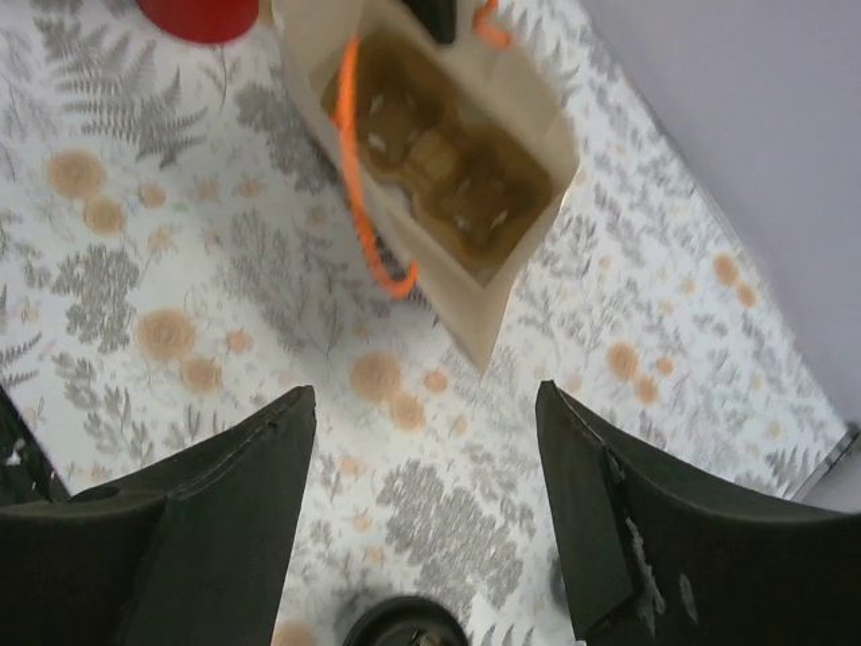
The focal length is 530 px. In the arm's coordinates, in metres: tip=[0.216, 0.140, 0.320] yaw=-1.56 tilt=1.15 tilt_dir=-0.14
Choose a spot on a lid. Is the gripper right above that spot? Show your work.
Lid: pixel (401, 619)
Spot straight below the gripper: (305, 439)
Error right in the image ≈ 0.055 m
Error up in the image ≈ -0.114 m
Image right, in the arm's axes = (cos(yaw), sin(yaw)) = (cos(-1.56), sin(-1.56)) = (0.011, -1.000)
Image up, in the arm's axes = (-sin(yaw), cos(yaw)) = (1.000, 0.011)
Move = error right × image right + error up × image up = 0.055 × (0.011, -1.000) + (-0.114) × (1.000, 0.011) = (-0.113, -0.056) m
Goal = tip + move = (0.216, 0.140) + (-0.113, -0.056) = (0.103, 0.084) m
Distance to move = √((-0.113)² + (-0.056)²) = 0.126 m
Lined up (within 0.02 m)? 0.126 ≥ 0.02, so no
